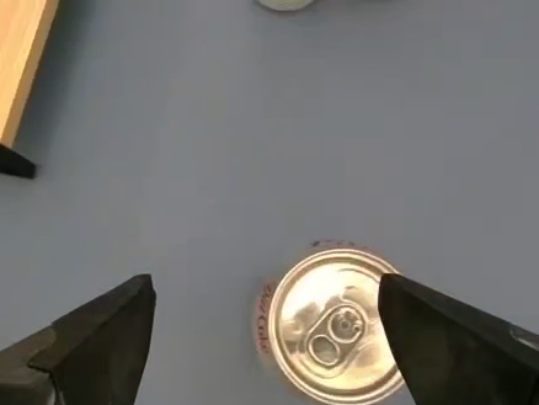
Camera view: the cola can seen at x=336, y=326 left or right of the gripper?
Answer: Right
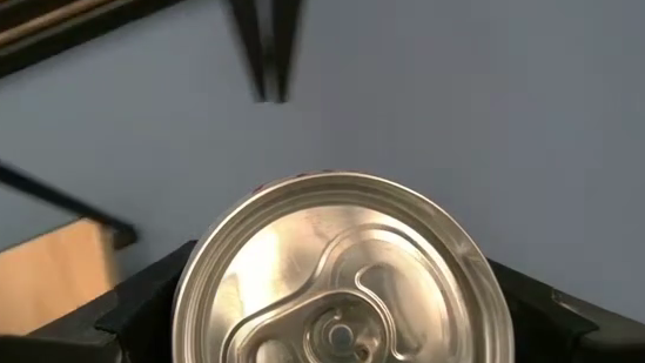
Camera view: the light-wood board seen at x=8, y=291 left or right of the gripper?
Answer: Left
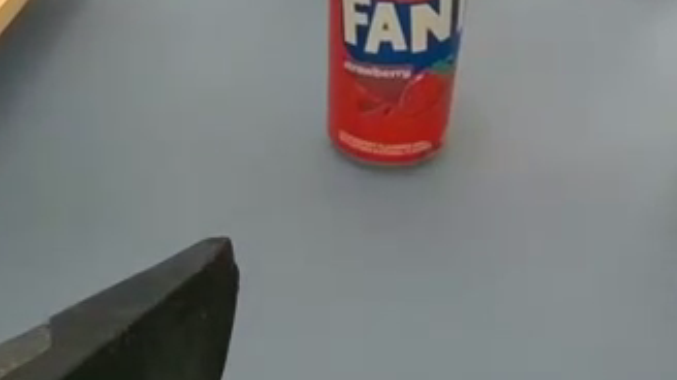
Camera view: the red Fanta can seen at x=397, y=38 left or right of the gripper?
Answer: Left
